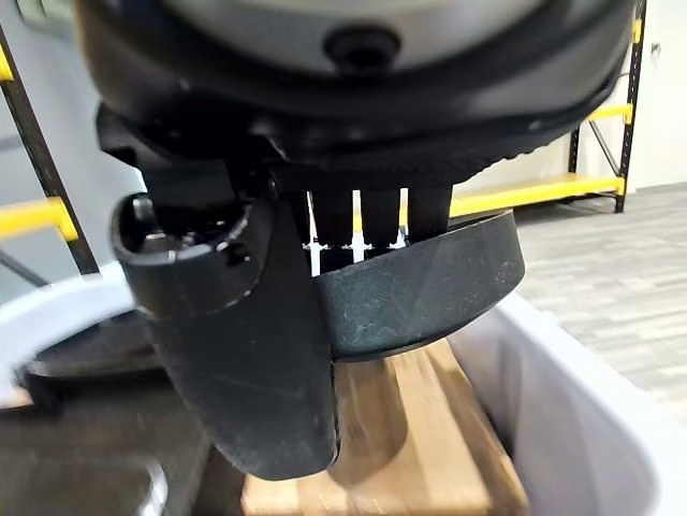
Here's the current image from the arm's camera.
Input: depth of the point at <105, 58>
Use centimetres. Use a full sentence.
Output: The estimated depth of the point at <105, 58> from the camera is 4.6 centimetres.
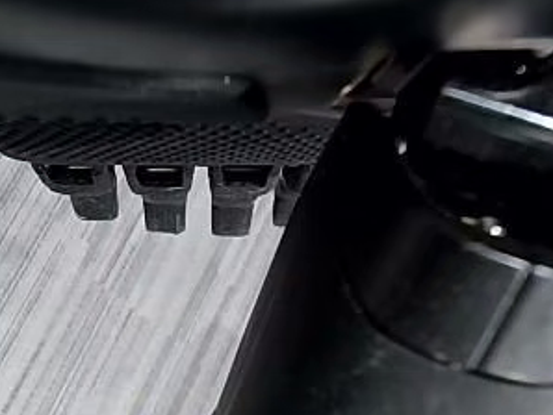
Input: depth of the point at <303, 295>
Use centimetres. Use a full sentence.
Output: The estimated depth of the point at <303, 295> from the camera is 6.8 centimetres.
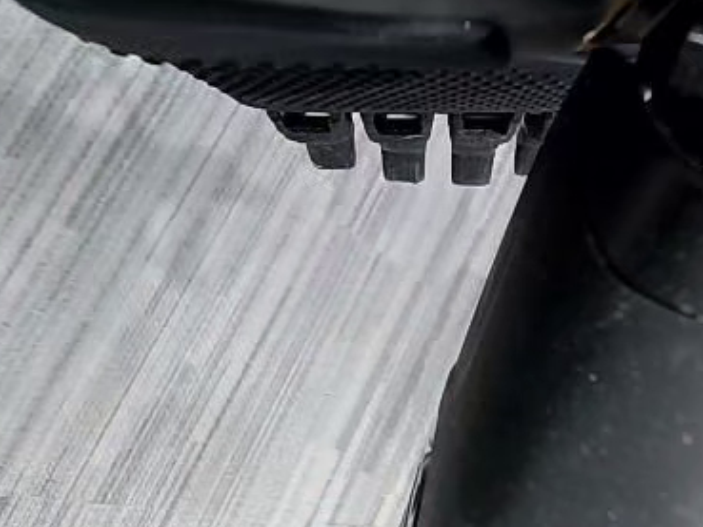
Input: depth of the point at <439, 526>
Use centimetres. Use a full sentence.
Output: The estimated depth of the point at <439, 526> from the camera is 9.2 centimetres.
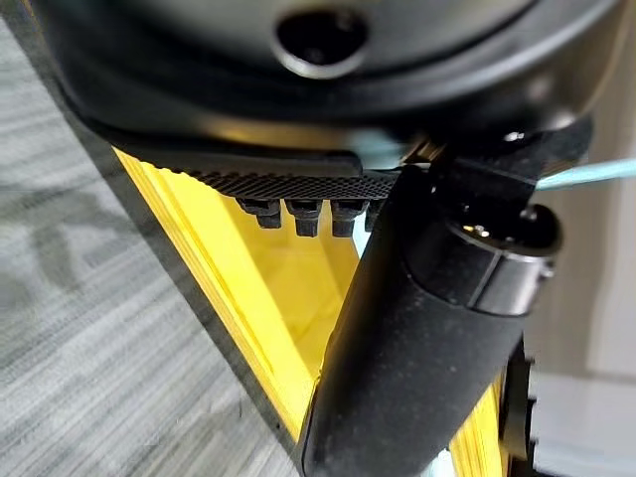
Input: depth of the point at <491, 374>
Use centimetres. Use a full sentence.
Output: The estimated depth of the point at <491, 374> from the camera is 6.9 centimetres.
